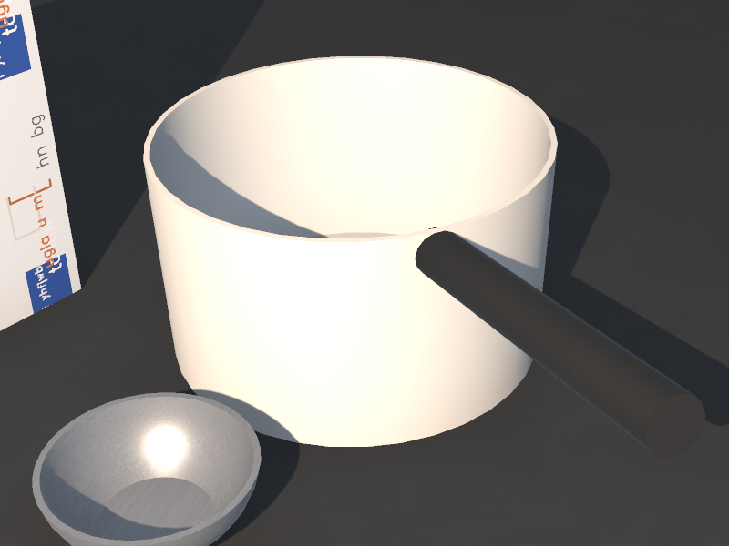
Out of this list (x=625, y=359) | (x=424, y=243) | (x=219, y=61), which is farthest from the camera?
(x=219, y=61)

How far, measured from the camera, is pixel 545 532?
0.516 m

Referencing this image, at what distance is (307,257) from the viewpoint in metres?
0.507

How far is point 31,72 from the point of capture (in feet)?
1.989

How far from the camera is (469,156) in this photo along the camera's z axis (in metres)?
0.669

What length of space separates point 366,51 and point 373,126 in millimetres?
300

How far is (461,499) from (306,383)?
87mm

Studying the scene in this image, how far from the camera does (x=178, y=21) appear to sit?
1.036m

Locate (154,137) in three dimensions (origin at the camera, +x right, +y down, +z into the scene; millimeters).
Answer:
(-103, -67, 591)

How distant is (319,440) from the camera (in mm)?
565

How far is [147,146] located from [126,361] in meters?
0.119

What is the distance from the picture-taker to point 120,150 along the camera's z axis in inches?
32.71

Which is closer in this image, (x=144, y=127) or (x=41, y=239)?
(x=41, y=239)

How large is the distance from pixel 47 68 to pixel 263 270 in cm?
51.1

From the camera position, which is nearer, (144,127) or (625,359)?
(625,359)

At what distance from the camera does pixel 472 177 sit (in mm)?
674

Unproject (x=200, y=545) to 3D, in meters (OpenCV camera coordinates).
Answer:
(-0.066, 0.110, 0.484)

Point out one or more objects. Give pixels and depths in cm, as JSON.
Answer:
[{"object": "bowl", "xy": [148, 472], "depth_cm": 54.5}]
